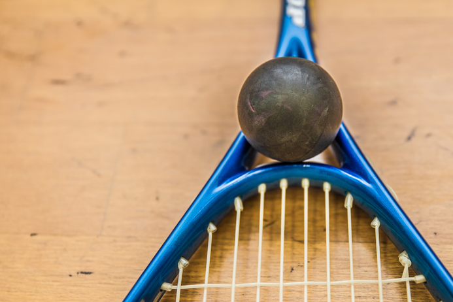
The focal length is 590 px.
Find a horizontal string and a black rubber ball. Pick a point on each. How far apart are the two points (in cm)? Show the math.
Horizontal string: at (293, 283), depth ≈ 23.8 cm
Black rubber ball: at (289, 109), depth ≈ 22.4 cm
Difference across the image ≈ 6.9 cm
Depth difference = 23.8 - 22.4 = 1.4 cm
Total distance = sqrt(difference across the image^2 + depth difference^2) = sqrt(6.9^2 + 1.4^2) = 7.0 cm
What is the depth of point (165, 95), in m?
0.319
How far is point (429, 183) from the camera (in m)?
0.281
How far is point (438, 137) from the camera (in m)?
0.293
